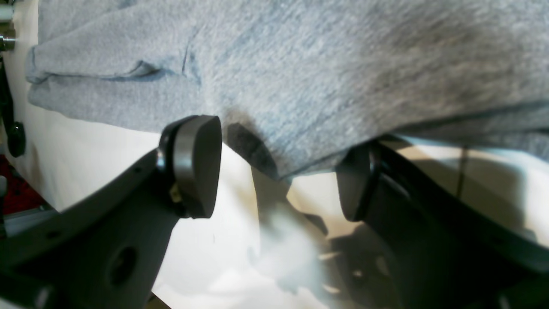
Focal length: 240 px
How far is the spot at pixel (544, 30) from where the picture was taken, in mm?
63mm or so.
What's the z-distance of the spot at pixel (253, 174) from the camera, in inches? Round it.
Estimated at 5in.
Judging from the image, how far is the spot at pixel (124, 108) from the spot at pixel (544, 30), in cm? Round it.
Close to 24cm.
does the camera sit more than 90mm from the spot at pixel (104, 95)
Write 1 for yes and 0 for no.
1
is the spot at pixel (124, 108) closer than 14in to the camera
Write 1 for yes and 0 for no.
1
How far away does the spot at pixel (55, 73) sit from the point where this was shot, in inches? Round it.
Roughly 12in.
